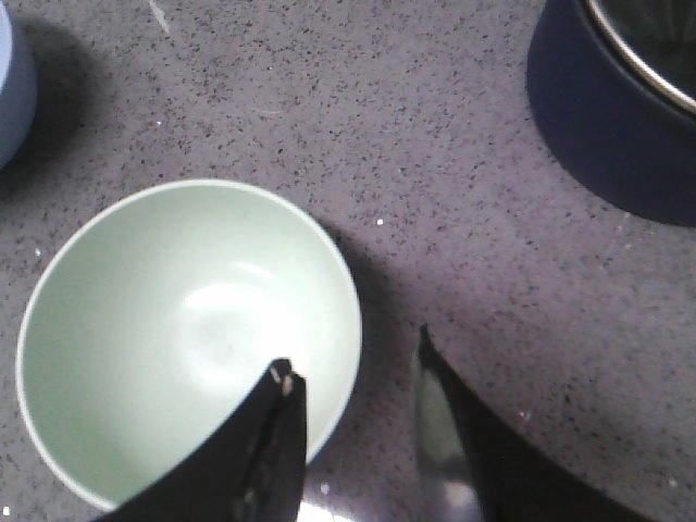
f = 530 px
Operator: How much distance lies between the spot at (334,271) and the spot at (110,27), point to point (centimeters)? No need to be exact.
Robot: 22 cm.
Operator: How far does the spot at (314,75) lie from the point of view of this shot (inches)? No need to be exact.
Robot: 12 in.
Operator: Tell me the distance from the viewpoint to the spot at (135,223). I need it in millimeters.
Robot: 220 mm.
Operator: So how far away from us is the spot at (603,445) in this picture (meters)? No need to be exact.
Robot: 0.23 m.
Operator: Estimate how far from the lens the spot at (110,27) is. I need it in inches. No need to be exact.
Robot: 13 in.
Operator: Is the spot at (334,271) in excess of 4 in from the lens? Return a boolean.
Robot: True
